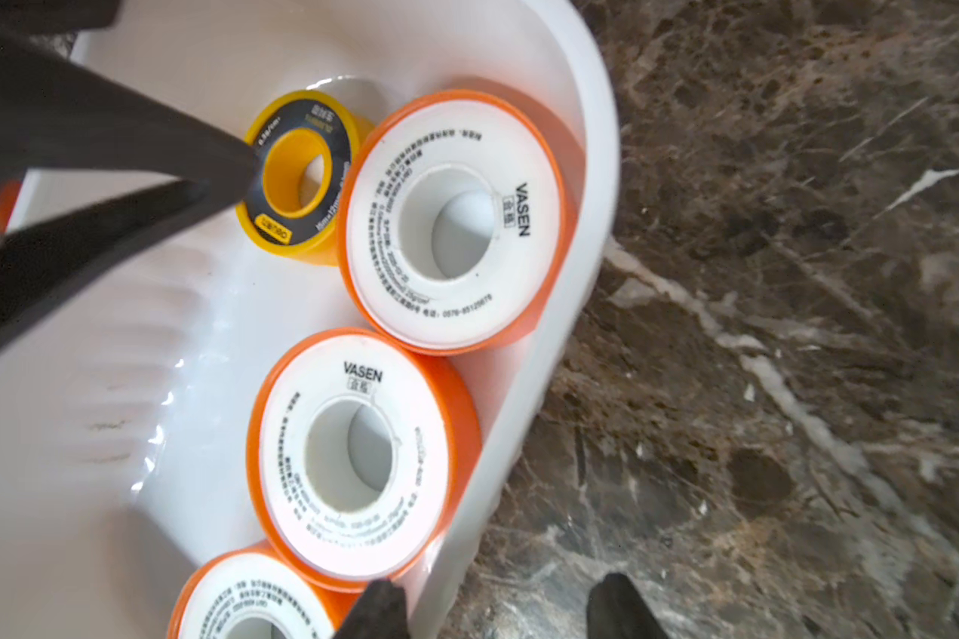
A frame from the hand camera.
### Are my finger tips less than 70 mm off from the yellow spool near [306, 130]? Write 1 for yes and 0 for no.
0

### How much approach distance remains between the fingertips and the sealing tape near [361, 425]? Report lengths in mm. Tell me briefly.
About 69 mm along the axis.

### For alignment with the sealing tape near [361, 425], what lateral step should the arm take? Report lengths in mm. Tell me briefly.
Best guess: 45 mm to the left.

